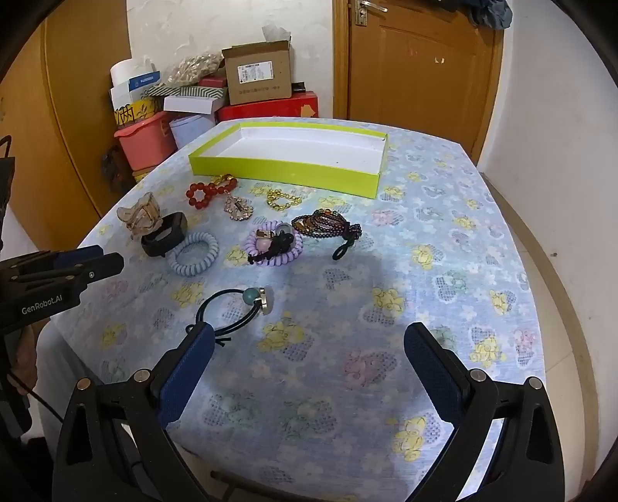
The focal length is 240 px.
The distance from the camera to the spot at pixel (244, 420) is 4.8 inches.
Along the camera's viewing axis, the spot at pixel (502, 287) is 6.9 inches out.
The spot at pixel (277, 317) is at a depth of 6.7 inches.
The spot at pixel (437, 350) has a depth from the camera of 3.1 inches.
